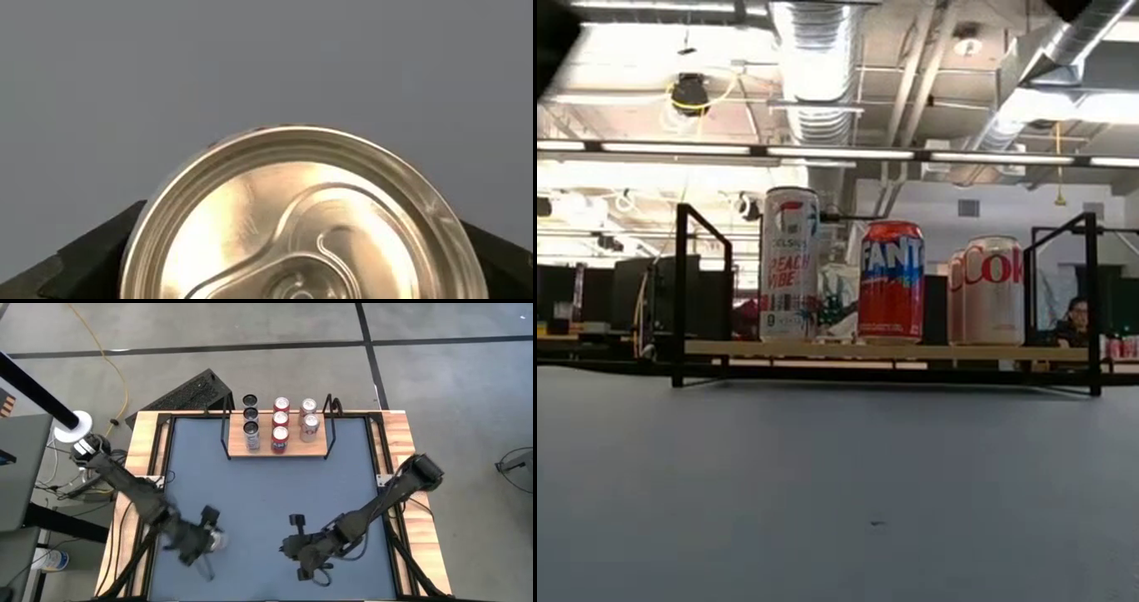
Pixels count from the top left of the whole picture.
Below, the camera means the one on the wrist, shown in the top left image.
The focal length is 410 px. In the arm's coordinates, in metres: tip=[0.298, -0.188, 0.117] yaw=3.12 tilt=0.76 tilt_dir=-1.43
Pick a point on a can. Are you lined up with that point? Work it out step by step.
Can: pixel (303, 255)
Going straight down, the gripper lands at: (280, 225)
Gap right in the picture ≈ 0.006 m
Gap up in the picture ≈ -0.012 m
Picture right, in the arm's axes = (cos(yaw), sin(yaw)) = (cos(3.12), sin(3.12)) = (-1.000, 0.022)
Picture up, in the arm's axes = (-sin(yaw), cos(yaw)) = (-0.022, -1.000)
Move = gap right · picture right + gap up · picture up = 0.006 · (-1.000, 0.022) + (-0.012) · (-0.022, -1.000) = (-0.006, 0.012) m
Target = tip + move = (0.298, -0.188) + (-0.006, 0.012) = (0.292, -0.176) m
Distance to move = √((-0.006)² + 0.012²) = 0.013 m
Lined up (within 0.02 m)? 0.013 < 0.02, so yes
